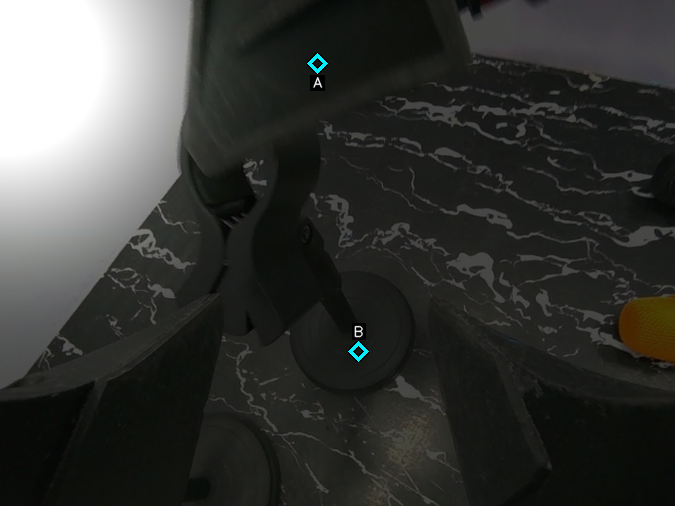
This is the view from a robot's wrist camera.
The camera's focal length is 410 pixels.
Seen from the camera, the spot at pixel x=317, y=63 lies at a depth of 89 mm.
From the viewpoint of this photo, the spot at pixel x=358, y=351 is 343 mm away.
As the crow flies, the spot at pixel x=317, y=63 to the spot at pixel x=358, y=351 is 283 mm.
